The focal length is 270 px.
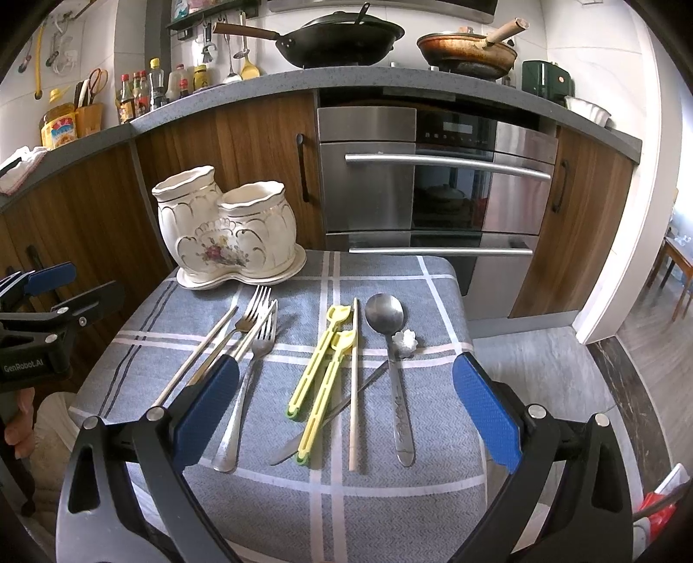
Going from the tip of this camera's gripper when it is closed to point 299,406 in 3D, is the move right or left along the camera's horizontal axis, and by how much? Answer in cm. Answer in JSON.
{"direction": "left", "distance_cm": 3.6}

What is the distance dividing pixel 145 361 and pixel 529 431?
0.337 meters

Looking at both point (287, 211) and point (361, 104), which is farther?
point (361, 104)

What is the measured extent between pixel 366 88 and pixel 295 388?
2.019ft

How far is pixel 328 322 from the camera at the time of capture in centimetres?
28.4

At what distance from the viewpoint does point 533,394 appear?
0.659 metres

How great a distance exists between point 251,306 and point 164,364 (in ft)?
0.416

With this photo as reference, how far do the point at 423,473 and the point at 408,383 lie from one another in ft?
0.273

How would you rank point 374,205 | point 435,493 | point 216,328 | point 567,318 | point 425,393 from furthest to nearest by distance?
point 567,318
point 374,205
point 216,328
point 425,393
point 435,493

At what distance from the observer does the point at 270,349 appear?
255mm

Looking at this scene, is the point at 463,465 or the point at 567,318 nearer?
the point at 463,465

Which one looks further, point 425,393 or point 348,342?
point 348,342

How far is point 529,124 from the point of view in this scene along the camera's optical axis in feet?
1.548

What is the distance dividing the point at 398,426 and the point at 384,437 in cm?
1.4

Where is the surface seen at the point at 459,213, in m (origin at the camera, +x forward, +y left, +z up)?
(0.583, -0.279, 0.171)

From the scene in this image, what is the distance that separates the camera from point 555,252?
24.60 inches

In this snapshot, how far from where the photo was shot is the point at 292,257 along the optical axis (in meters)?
0.329

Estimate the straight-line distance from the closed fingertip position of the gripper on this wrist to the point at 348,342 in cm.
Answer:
12.3

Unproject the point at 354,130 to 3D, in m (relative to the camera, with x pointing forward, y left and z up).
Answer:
(0.477, -0.023, 0.312)

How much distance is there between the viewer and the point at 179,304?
31.5 centimetres

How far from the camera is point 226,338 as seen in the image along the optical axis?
0.265m

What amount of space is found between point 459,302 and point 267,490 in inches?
10.93

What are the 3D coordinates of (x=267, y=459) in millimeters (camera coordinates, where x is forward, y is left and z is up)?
(165, 58, -133)

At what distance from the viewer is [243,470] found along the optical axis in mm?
156

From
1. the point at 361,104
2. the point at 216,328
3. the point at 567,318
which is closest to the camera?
the point at 216,328

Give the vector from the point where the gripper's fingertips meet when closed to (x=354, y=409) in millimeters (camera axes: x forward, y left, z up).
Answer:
(66, -7, -63)

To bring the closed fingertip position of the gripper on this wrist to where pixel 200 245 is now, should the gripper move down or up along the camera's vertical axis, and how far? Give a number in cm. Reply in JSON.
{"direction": "up", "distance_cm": 8.1}
